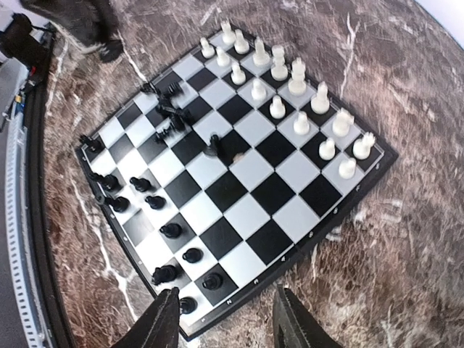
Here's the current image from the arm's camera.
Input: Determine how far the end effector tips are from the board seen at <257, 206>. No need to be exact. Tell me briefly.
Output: Close to 14cm.
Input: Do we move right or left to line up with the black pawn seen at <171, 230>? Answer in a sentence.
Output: That's left.
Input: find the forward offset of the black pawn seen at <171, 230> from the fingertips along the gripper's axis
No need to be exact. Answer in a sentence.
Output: The black pawn seen at <171, 230> is 12cm ahead.
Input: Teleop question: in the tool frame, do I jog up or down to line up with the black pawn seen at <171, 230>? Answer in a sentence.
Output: Go down.
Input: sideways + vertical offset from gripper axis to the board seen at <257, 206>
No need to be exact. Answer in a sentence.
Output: It's 3cm to the right and 4cm down in the gripper's frame.
